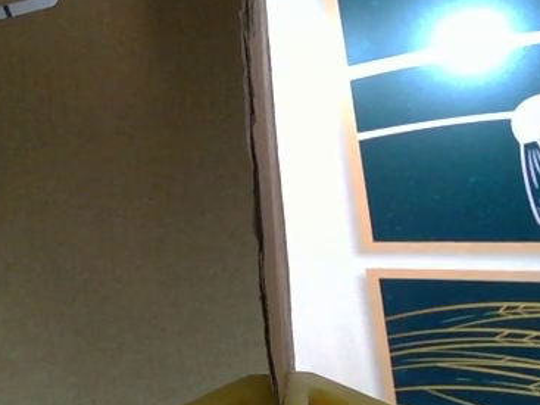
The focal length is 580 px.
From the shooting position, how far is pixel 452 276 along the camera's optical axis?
1.745 feet

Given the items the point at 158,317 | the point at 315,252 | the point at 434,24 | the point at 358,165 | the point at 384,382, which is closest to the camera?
the point at 158,317

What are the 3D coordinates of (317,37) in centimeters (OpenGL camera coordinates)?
(3.6, 12.6, -44.3)

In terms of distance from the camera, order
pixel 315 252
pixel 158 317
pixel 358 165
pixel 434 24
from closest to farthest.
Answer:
1. pixel 158 317
2. pixel 434 24
3. pixel 358 165
4. pixel 315 252

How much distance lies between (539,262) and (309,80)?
0.825 ft

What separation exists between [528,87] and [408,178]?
118 mm

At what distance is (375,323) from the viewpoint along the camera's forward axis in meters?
0.591

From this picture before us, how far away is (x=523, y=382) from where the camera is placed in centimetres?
58.0

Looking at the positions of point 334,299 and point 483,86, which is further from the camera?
point 334,299

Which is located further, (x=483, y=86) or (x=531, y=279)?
(x=531, y=279)

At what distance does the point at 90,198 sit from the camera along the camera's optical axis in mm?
179

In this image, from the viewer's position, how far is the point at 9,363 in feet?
0.612

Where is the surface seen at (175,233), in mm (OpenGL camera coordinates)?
(-28, -9, -175)

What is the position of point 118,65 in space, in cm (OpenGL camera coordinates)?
(-4.7, 4.2, -17.8)

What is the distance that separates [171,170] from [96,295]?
4.5 cm

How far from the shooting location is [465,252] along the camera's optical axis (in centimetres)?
51.4

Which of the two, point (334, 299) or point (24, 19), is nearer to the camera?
point (24, 19)

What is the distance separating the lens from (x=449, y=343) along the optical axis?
578 mm

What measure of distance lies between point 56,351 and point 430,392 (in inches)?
20.69

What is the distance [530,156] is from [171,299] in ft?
1.198

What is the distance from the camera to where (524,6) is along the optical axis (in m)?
0.392

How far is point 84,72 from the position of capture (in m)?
0.180
